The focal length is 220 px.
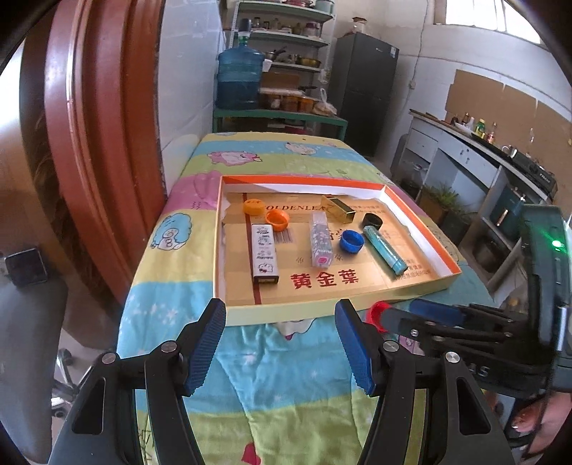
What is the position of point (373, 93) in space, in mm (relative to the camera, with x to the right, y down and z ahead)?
(974, -1611, 1792)

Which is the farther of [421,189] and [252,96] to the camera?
[421,189]

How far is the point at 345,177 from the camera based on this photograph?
0.460 m

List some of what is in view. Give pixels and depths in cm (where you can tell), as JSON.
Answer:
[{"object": "counter", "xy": [483, 161]}, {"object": "gold box", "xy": [340, 209], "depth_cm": 30.9}, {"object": "orange-rimmed cardboard tray", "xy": [229, 311]}, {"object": "water jug", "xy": [240, 81]}]

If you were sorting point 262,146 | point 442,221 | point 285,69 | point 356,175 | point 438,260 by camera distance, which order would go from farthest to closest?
1. point 285,69
2. point 442,221
3. point 262,146
4. point 356,175
5. point 438,260

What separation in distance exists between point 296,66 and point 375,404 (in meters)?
2.496

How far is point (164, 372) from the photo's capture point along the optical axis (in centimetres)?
5.7

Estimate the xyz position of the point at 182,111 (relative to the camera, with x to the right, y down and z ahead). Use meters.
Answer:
(-0.212, -0.287, 0.374)

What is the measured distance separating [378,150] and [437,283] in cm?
264.5

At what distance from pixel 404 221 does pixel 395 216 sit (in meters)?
0.024

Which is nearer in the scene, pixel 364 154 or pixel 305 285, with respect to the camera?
pixel 305 285

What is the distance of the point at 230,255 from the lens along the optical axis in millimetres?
238

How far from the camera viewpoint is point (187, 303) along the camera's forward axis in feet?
0.618

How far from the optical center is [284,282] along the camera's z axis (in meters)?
0.223

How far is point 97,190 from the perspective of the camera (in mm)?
198

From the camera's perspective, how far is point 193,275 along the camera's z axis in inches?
8.41

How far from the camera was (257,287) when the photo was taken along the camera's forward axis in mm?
213

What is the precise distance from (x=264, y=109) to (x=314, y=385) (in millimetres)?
1357
